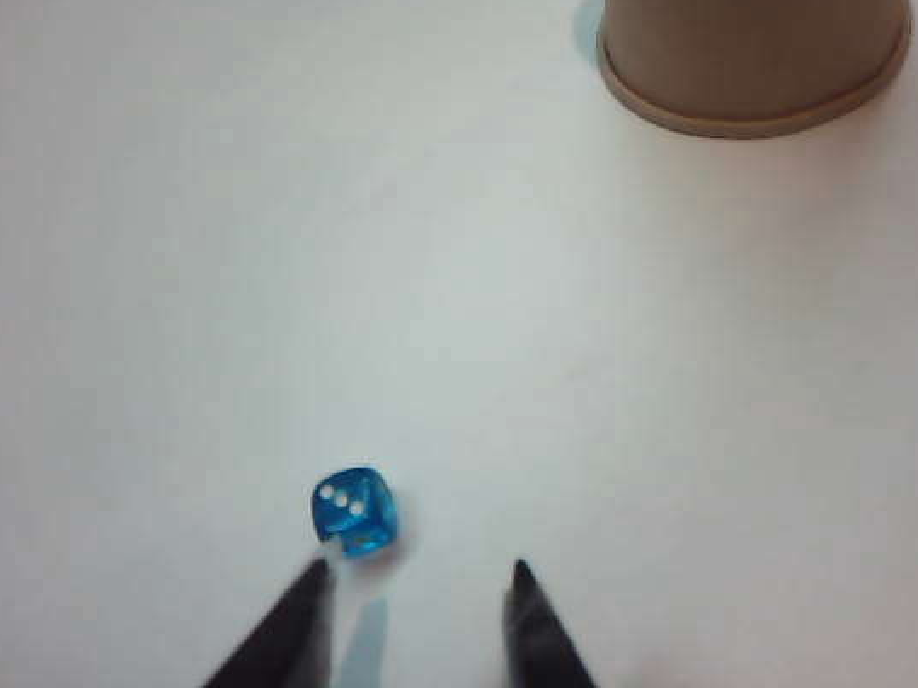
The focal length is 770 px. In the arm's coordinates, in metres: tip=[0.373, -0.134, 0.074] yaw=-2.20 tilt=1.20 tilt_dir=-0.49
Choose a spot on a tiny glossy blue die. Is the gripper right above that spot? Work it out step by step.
Tiny glossy blue die: at (355, 511)
Spot straight below the gripper: (507, 663)
Gap right in the picture ≈ -0.022 m
Gap up in the picture ≈ 0.021 m
Picture right, in the arm's axes = (cos(yaw), sin(yaw)) = (cos(-2.20), sin(-2.20)) = (-0.589, -0.808)
Picture up, in the arm's axes = (-sin(yaw), cos(yaw)) = (0.808, -0.589)
Move = gap right · picture right + gap up · picture up = -0.022 · (-0.589, -0.808) + 0.021 · (0.808, -0.589) = (0.030, 0.005) m
New position = tip + move = (0.373, -0.134) + (0.030, 0.005) = (0.403, -0.129) m
Distance to move = √(0.030² + 0.005²) = 0.030 m
Lined up (within 0.02 m)? 0.030 ≥ 0.02, so no
